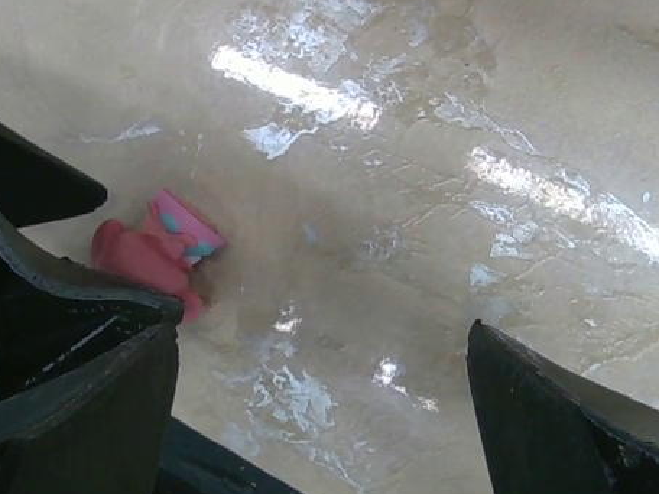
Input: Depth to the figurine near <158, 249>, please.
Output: around 10.0 in
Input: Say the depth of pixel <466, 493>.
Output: around 9.3 in
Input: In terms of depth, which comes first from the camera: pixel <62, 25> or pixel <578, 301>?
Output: pixel <578, 301>
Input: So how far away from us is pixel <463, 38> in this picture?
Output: around 9.6 in
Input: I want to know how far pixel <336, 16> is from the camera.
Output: around 10.1 in
